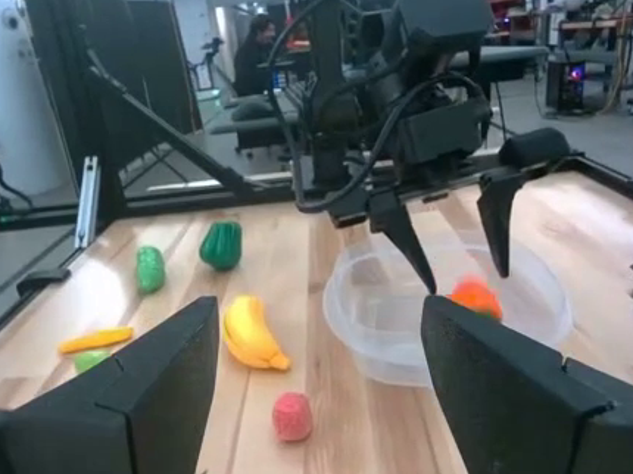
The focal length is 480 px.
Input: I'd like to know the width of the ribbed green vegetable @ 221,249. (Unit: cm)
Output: 4
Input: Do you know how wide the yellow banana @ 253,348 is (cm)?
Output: 4
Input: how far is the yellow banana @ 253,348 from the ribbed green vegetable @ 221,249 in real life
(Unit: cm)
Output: 19
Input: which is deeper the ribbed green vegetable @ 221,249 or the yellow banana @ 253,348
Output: ribbed green vegetable
